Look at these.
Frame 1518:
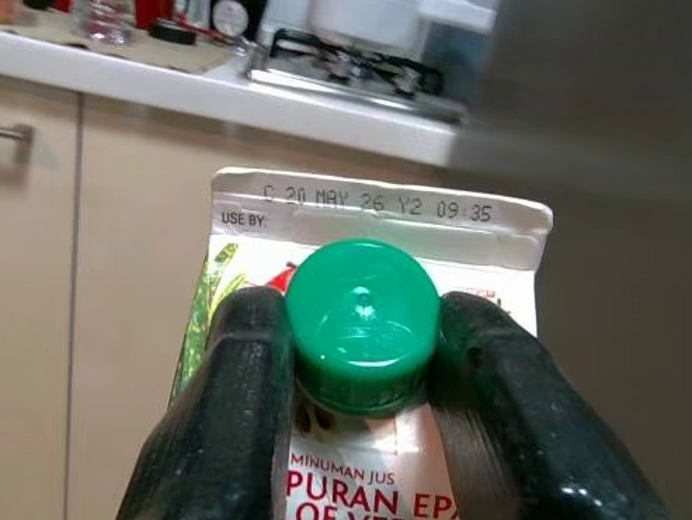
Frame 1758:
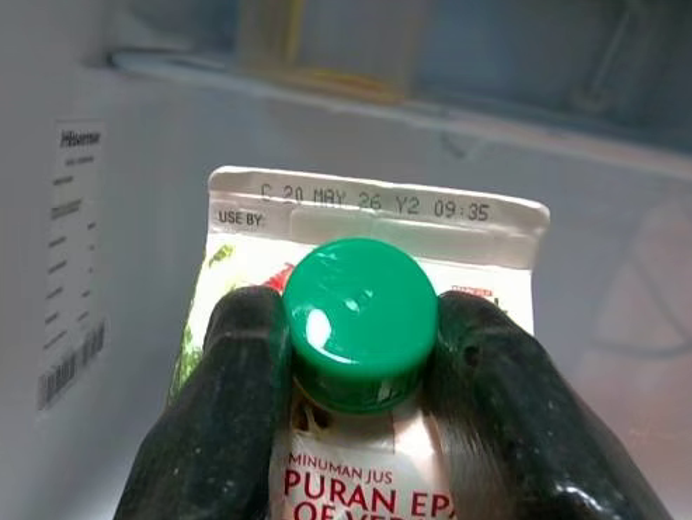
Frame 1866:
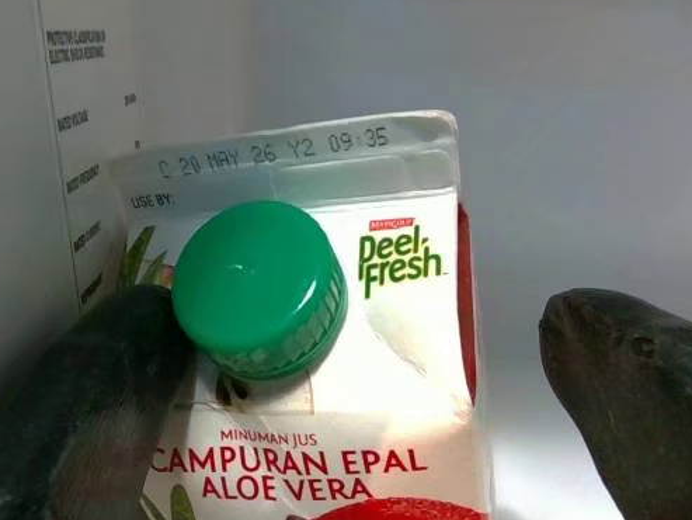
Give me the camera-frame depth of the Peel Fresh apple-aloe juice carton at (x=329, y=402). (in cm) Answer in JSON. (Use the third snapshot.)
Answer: {"estimate_cm": 8.7}
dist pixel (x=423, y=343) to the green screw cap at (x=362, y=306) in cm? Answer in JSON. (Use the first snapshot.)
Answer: {"estimate_cm": 1.1}
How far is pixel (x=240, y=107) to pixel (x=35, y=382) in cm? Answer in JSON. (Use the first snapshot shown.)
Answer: {"estimate_cm": 42.0}
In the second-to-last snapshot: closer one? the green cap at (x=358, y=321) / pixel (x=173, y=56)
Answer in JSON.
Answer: {"estimate": "green cap at (x=358, y=321)"}
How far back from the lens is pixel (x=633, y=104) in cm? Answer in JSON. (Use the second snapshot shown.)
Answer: {"estimate_cm": 41.5}
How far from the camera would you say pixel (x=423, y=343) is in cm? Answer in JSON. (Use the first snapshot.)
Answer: {"estimate_cm": 9.2}
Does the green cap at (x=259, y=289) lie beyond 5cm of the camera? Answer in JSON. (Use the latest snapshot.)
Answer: {"estimate": true}
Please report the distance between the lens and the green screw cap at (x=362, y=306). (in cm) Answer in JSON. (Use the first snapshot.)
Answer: {"estimate_cm": 9.4}
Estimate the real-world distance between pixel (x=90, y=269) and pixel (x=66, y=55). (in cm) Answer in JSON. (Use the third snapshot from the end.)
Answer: {"estimate_cm": 22.3}
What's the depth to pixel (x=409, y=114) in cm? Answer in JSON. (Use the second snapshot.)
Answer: {"estimate_cm": 22.5}
